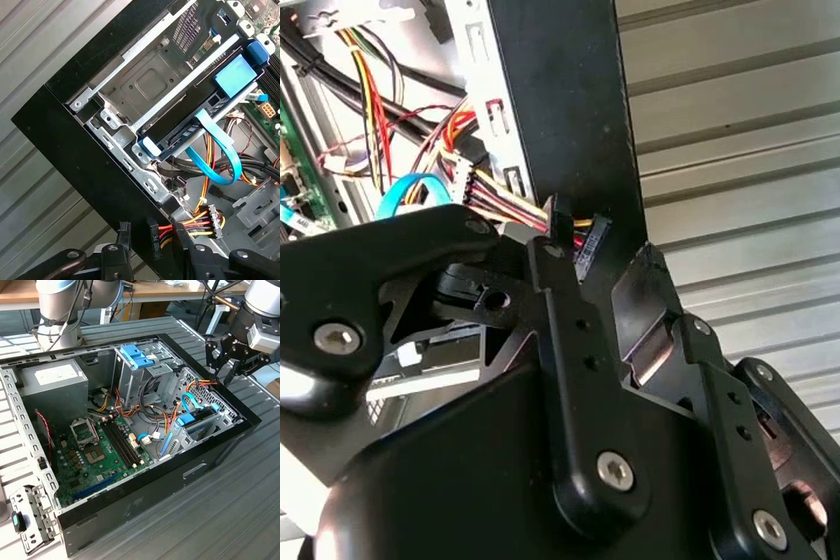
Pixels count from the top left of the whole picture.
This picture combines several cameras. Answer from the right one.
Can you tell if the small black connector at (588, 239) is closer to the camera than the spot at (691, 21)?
yes
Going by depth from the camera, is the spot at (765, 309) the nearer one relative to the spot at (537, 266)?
no
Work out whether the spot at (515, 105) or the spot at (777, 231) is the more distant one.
the spot at (777, 231)
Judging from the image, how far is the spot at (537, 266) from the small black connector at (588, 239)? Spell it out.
four centimetres
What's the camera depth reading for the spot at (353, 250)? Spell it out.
eight centimetres
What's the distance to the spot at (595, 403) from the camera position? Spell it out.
eight centimetres
